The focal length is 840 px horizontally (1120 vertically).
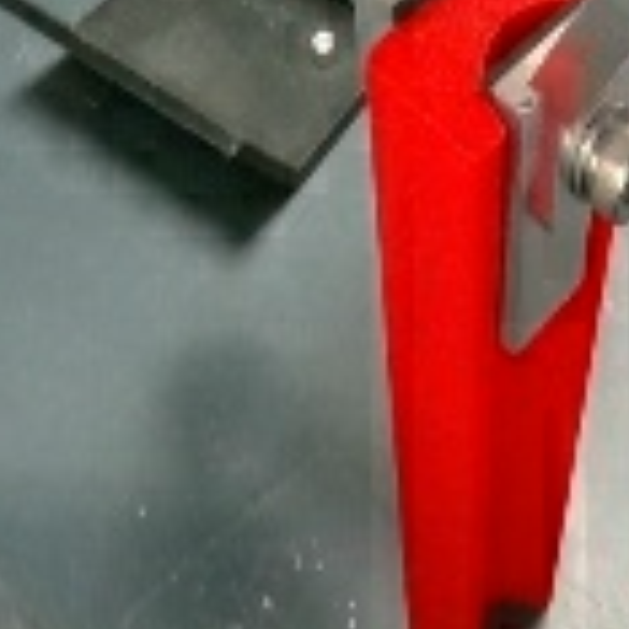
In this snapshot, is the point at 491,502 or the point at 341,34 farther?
the point at 341,34

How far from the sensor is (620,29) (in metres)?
0.110

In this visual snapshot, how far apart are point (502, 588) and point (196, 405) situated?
112 mm

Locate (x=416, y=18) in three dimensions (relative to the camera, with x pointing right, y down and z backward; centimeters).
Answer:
(1.7, -3.5, -13.6)

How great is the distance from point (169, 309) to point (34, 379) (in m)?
0.047

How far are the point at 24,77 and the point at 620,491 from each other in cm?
27.2

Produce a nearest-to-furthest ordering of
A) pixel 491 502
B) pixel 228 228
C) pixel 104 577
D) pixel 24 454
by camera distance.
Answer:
1. pixel 491 502
2. pixel 104 577
3. pixel 24 454
4. pixel 228 228

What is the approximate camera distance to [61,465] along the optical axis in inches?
10.89

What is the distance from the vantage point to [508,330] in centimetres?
15.0

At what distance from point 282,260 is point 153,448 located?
70 mm

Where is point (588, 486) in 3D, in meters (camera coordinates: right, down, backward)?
(0.085, 0.040, -0.249)

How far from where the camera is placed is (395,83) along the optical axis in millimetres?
131

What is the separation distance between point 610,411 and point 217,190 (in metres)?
0.159

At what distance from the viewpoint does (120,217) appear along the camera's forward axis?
0.328 m

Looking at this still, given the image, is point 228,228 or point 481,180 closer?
point 481,180

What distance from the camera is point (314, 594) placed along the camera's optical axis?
0.798ft

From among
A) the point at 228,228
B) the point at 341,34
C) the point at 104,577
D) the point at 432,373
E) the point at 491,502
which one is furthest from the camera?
the point at 341,34

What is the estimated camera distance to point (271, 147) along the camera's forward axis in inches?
12.97

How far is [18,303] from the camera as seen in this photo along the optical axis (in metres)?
0.312

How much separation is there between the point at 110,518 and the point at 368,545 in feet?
0.260

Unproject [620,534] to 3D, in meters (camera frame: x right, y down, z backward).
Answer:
(0.092, 0.050, -0.240)

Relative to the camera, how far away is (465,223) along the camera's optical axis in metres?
0.133

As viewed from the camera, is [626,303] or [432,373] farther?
[626,303]
